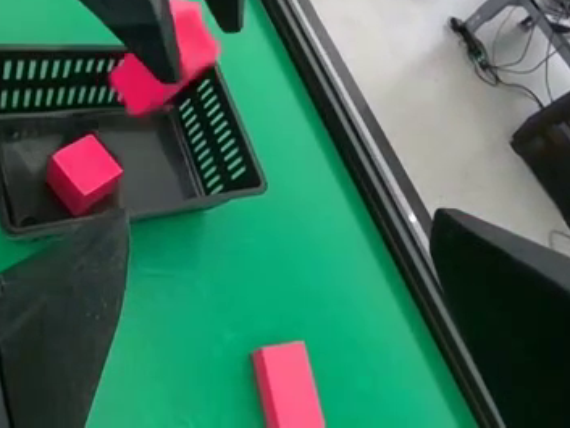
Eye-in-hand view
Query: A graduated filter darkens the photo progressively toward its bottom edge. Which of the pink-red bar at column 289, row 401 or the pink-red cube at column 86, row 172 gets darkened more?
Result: the pink-red bar
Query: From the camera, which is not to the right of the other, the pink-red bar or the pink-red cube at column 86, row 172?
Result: the pink-red cube
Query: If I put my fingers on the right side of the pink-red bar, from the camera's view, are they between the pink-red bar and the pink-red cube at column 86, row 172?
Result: no
